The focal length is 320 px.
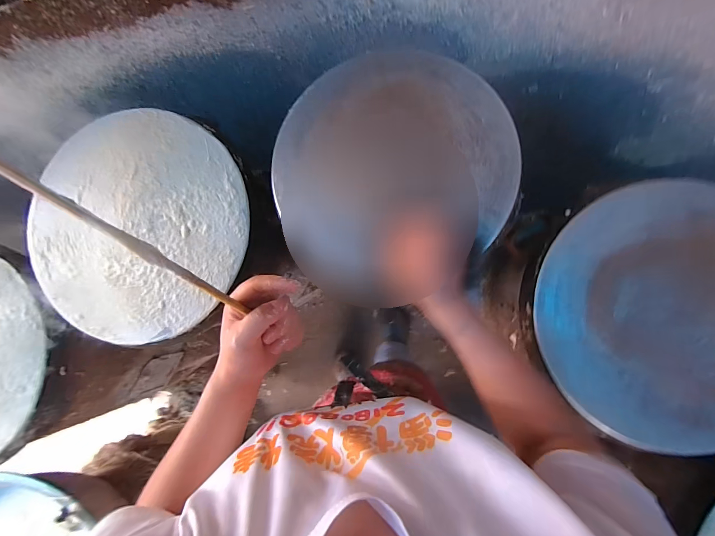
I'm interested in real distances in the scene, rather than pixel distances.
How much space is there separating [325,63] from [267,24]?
0.134m

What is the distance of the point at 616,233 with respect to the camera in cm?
46.7

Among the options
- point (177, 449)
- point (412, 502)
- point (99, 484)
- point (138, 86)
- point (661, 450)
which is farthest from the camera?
point (99, 484)

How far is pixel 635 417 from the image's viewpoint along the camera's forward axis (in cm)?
45.6

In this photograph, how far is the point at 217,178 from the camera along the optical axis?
1.685ft

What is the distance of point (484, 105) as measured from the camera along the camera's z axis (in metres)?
0.498

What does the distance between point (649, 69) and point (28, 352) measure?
3.980 feet

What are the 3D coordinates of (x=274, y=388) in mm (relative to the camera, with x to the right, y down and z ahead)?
(-358, 518, 1394)

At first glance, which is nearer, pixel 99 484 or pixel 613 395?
pixel 613 395

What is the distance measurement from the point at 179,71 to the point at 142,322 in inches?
18.45

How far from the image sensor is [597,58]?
0.605 m

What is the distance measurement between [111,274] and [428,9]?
2.233 ft

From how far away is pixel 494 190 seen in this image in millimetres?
478

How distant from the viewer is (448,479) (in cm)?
23.9

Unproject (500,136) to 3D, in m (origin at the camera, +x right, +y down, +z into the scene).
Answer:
(0.215, -0.197, 0.487)

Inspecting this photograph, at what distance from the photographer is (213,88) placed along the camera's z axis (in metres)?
0.686

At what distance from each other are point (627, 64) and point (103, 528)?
0.987 m

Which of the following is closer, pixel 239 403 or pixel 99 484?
pixel 239 403

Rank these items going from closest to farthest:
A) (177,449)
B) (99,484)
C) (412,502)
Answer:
(412,502)
(177,449)
(99,484)

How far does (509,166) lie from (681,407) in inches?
16.16

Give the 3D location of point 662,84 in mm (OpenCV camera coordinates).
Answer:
(587, -353, 624)

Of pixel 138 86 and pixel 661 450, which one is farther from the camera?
pixel 138 86

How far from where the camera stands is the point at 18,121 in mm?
496
